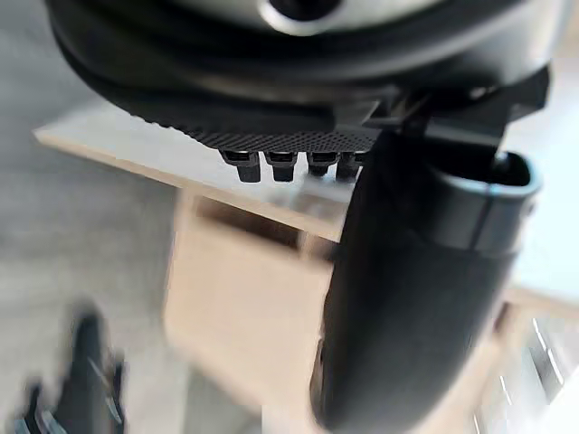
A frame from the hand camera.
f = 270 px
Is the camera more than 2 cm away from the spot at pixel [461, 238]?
Yes.
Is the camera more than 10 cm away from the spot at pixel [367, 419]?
No.
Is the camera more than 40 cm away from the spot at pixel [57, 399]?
No.
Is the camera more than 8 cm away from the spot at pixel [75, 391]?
Yes.
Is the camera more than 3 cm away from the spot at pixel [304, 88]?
Yes.
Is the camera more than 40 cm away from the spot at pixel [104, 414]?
No.
